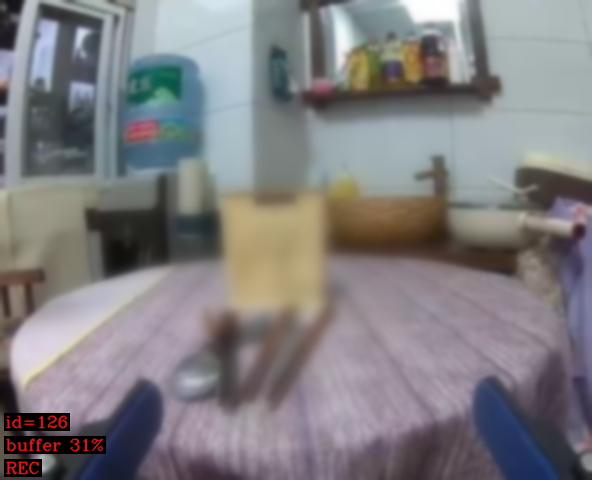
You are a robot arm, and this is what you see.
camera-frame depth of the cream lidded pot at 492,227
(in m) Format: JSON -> {"estimate_m": 0.870}
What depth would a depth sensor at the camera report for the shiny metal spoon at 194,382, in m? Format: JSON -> {"estimate_m": 0.275}
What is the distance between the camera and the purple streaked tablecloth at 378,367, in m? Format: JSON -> {"estimate_m": 0.309}
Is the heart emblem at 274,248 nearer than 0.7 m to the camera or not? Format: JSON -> {"estimate": true}
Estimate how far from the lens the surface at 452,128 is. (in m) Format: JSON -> {"estimate_m": 1.314}
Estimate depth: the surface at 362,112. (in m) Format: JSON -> {"estimate_m": 1.466}
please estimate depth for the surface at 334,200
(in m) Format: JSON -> {"estimate_m": 1.153}
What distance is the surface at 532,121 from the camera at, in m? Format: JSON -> {"estimate_m": 1.170}
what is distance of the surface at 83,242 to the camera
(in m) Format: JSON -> {"estimate_m": 1.188}
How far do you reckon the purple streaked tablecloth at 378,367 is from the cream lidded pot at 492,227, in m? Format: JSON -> {"estimate_m": 0.712}
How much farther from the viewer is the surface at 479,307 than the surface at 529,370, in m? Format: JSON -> {"estimate_m": 0.193}
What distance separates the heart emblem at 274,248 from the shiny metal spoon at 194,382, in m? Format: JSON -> {"estimate_m": 0.247}
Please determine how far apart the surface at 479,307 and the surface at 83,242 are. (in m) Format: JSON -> {"estimate_m": 1.214}
